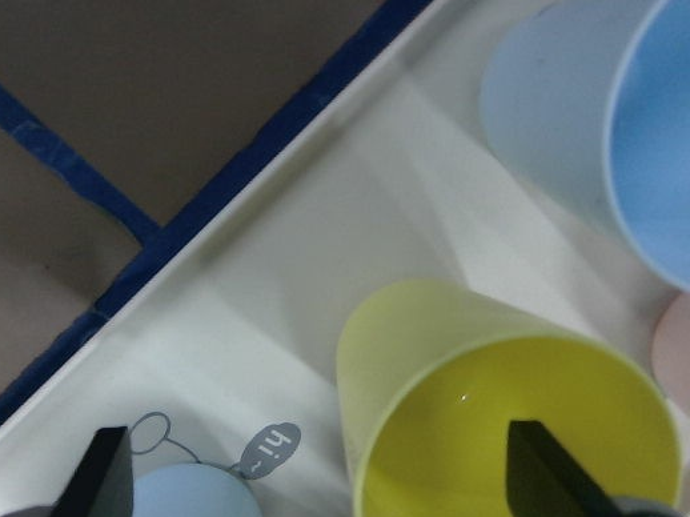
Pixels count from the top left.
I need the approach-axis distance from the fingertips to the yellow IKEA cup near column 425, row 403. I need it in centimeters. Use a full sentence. The remaining forward travel before the fingers are even with the yellow IKEA cup near column 425, row 403 is 5.0 cm.
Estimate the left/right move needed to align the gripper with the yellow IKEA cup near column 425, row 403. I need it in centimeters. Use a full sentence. To line the gripper up with the yellow IKEA cup near column 425, row 403, it needs to move 4.1 cm to the right.
